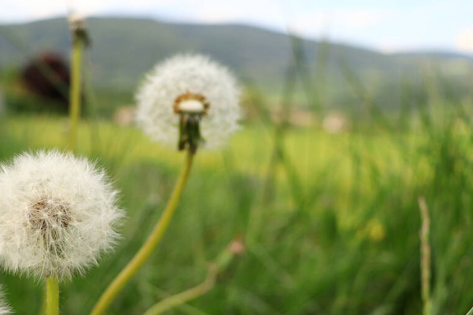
How wide does the green stem at column 75, row 89 measure, in cm? Return JSON. -> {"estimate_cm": 0.4}
Which is closer: the green stem at column 75, row 89, the grass blade at column 425, row 298? Return JSON. -> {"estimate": "grass blade"}
